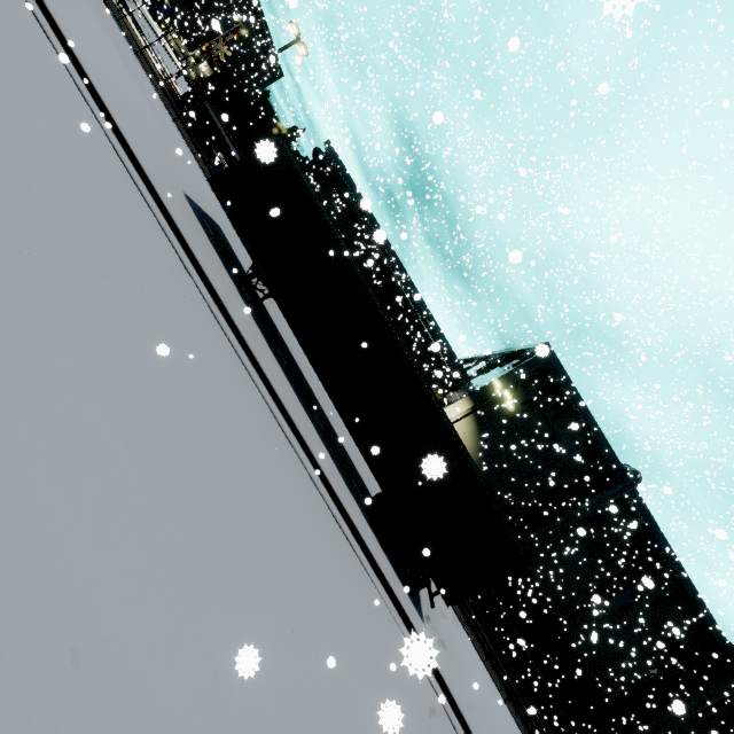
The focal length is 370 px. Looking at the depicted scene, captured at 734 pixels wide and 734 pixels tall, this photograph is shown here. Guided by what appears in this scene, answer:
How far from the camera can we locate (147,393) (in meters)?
4.98

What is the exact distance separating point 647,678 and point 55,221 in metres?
46.3

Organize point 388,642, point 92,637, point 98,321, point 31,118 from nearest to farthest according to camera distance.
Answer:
1. point 92,637
2. point 98,321
3. point 31,118
4. point 388,642

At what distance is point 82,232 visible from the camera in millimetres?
5633

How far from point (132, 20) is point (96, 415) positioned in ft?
111

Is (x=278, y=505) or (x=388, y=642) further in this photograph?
(x=388, y=642)

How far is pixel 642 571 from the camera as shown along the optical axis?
3019 centimetres

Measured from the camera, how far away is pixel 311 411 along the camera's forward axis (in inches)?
478

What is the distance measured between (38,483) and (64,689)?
4.87ft

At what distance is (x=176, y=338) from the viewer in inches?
261

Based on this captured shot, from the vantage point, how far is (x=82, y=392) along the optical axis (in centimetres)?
394

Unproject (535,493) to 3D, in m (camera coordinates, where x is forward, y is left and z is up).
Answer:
(30.72, -14.06, -10.61)

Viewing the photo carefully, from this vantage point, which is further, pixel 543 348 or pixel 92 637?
pixel 543 348

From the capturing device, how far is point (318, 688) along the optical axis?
4.98 metres

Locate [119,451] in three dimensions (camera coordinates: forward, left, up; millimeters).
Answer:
(3982, 2682, -915)

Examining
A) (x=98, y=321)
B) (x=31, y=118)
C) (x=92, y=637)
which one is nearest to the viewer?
(x=92, y=637)

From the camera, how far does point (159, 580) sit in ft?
11.8

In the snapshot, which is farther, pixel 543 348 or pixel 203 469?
pixel 203 469

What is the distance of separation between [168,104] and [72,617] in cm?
2439

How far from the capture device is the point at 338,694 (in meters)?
5.37

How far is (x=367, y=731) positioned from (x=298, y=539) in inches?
115

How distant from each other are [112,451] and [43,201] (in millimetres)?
3915

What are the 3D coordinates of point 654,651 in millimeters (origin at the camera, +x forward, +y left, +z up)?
(30266, -23692, -23503)
